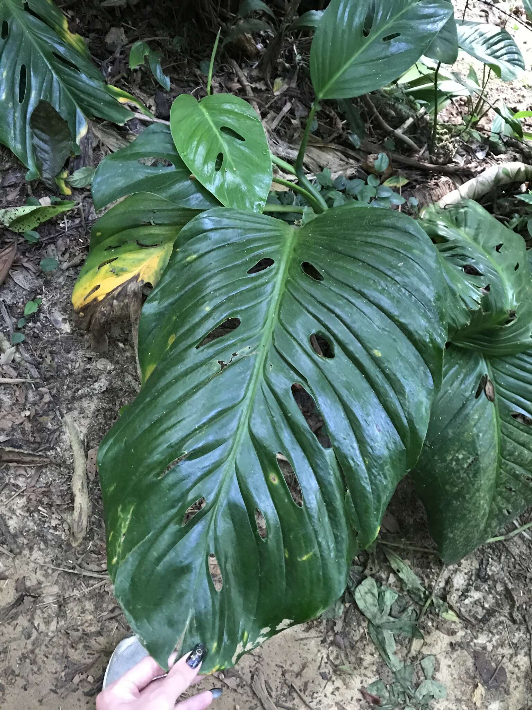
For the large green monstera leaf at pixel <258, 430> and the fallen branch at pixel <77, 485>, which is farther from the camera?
the fallen branch
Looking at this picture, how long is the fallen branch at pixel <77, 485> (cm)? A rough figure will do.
19 cm
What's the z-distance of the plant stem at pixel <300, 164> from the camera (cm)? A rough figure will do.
88 cm
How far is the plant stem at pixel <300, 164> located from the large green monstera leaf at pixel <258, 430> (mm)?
503 mm
